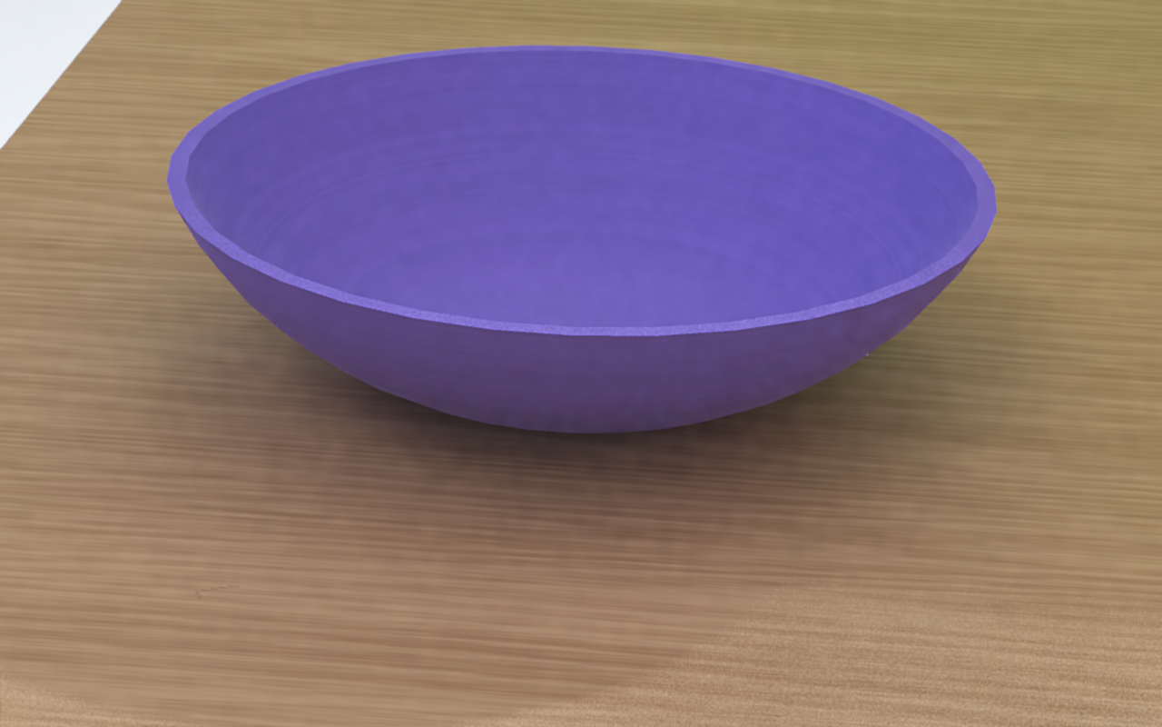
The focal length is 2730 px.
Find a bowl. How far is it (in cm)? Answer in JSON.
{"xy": [580, 228], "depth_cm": 50.2}
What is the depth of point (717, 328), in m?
0.395
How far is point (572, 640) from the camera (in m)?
0.377
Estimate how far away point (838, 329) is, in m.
0.406
